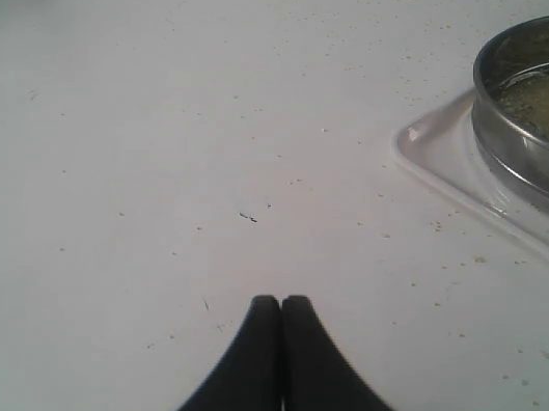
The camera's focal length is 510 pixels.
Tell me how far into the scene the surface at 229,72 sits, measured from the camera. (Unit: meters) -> 0.46 meters
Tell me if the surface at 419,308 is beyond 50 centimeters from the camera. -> no
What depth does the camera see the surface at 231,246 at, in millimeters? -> 311 millimeters
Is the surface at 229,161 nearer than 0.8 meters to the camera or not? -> yes
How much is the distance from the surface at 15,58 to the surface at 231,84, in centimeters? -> 23 centimeters
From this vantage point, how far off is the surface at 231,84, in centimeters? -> 45 centimeters
